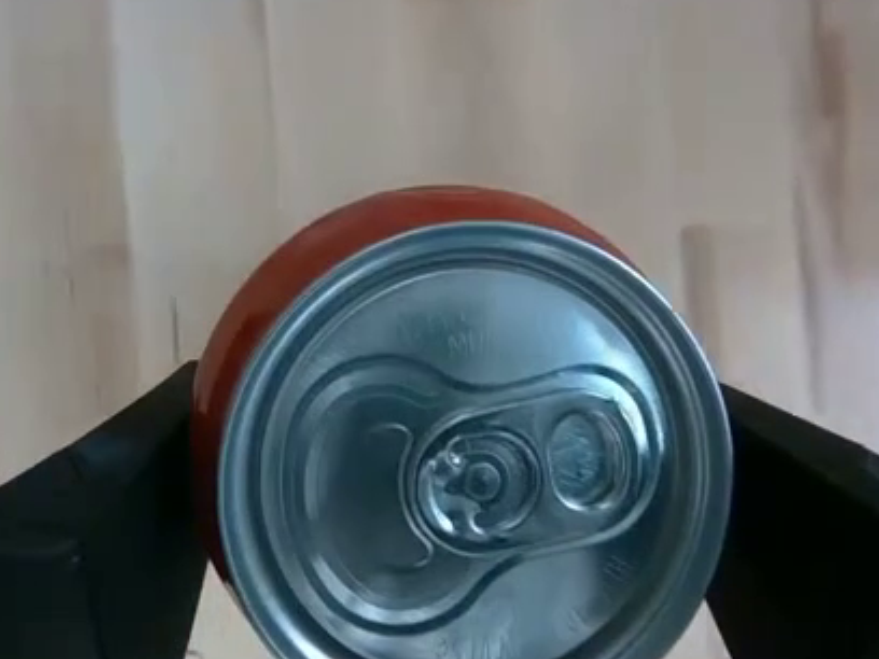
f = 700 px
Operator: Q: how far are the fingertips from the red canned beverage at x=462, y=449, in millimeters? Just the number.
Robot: 35
